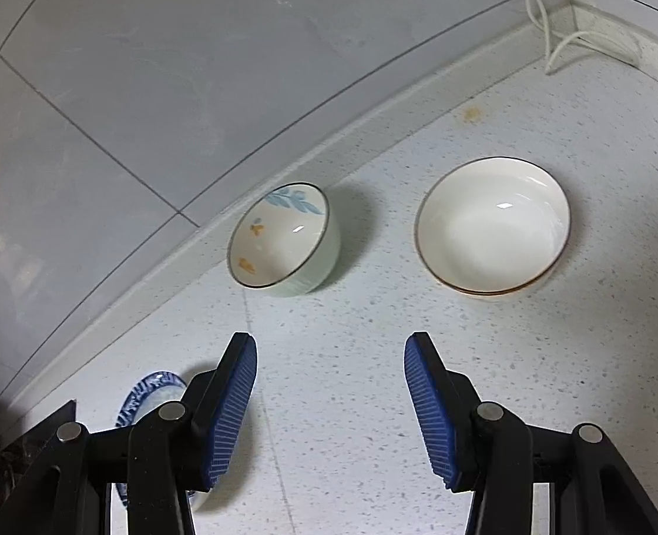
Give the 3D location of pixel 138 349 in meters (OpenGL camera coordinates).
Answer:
(-0.258, -0.115, -0.435)

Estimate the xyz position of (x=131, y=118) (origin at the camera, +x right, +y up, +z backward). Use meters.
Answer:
(-0.183, 0.135, -0.276)

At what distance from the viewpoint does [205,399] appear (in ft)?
0.26

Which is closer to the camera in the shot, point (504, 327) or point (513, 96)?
point (504, 327)

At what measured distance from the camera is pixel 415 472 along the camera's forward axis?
0.674 ft

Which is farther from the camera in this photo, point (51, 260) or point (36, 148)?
point (51, 260)

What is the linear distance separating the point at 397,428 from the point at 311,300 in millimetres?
138

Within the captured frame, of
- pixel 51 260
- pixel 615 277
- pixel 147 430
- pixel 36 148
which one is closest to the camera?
pixel 147 430

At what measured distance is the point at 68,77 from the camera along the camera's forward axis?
223 millimetres

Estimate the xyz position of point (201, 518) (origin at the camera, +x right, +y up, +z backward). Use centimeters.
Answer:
(-11.6, -23.4, -26.0)

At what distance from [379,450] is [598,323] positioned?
17.0 cm

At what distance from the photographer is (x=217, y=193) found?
36.6 centimetres

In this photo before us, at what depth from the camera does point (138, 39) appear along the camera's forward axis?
0.739 ft

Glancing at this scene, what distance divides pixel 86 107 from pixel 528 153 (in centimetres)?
40.2

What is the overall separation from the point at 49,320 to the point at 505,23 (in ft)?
2.37

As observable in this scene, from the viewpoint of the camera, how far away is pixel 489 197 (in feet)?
0.81

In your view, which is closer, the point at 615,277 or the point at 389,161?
the point at 615,277

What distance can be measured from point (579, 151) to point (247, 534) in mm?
425

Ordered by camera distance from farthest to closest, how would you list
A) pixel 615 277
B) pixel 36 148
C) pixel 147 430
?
pixel 36 148 > pixel 615 277 > pixel 147 430

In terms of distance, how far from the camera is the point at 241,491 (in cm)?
25.6

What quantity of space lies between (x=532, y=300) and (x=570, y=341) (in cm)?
4.1

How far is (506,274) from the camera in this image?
0.23 meters

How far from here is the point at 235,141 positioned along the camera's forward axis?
0.33 metres
